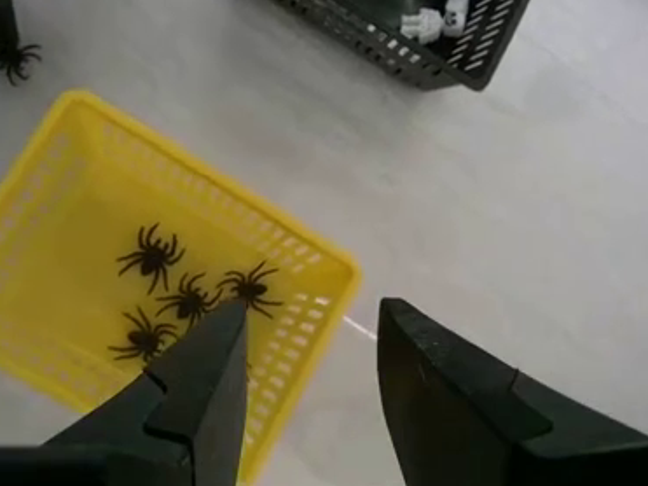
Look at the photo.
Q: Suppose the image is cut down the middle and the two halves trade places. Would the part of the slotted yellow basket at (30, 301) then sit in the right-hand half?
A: Yes.
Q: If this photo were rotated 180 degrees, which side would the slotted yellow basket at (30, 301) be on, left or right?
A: Right.
